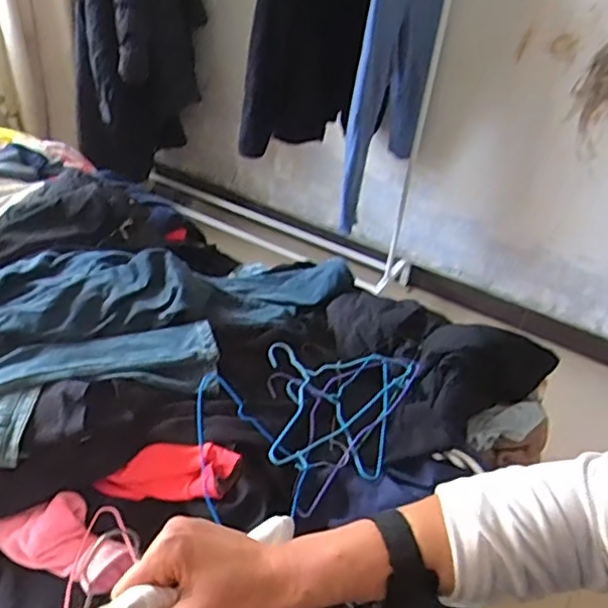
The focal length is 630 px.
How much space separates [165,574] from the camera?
41.5 centimetres

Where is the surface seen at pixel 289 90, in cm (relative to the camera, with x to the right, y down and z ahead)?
(-4.6, -63.8, 192.9)

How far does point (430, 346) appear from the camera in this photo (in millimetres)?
1300

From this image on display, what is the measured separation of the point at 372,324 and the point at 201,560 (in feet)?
3.208

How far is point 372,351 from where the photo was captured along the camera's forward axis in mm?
1309

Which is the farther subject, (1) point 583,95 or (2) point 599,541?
(1) point 583,95

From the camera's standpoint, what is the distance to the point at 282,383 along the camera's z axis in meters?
1.162

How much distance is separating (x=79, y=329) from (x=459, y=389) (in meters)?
0.710

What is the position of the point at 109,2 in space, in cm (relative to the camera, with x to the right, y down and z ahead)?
(-54.8, -84.2, 177.4)

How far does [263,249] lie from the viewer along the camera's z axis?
7.840 feet

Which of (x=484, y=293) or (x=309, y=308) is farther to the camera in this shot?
(x=484, y=293)

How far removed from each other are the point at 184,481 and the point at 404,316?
2.008 ft

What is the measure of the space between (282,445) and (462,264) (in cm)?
148.5

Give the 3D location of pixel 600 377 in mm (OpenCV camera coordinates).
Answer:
(997, 255, 2201)

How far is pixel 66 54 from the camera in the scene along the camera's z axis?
2.206 m

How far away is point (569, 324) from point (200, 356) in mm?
1598

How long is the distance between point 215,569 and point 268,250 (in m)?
1.997

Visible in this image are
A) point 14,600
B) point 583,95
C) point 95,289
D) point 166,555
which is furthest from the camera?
point 583,95

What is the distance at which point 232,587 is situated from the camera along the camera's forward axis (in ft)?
1.343

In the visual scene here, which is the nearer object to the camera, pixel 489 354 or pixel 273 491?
pixel 273 491

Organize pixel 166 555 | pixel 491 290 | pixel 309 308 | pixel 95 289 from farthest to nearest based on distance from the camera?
pixel 491 290 > pixel 309 308 > pixel 95 289 > pixel 166 555

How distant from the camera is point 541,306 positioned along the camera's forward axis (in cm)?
230.8

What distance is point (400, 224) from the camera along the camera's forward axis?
7.640ft
